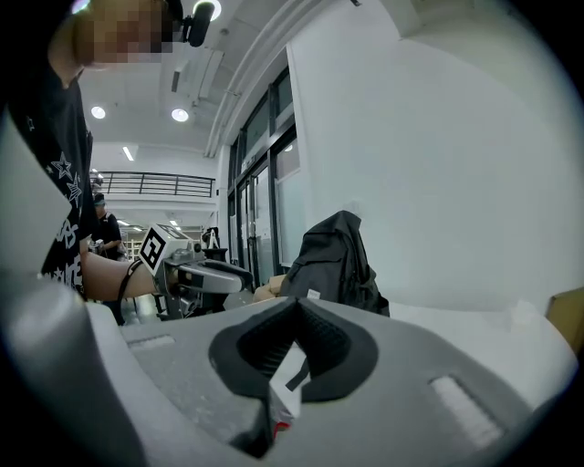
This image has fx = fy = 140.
[request] What is the distance between the camera and the point at (399, 275) in m? Leave out the unit.
[reply] 0.57
[request] What's the distance to the point at (230, 161) from the camera position in m? Leave out the unit.
[reply] 4.12
[request] Okay, the point at (245, 258) versus the point at (176, 173): which one's closer to the camera?
[reply] point at (245, 258)
[request] Has the point at (220, 125) got more than 8 metres of space between it and the camera? True or false?
[reply] false
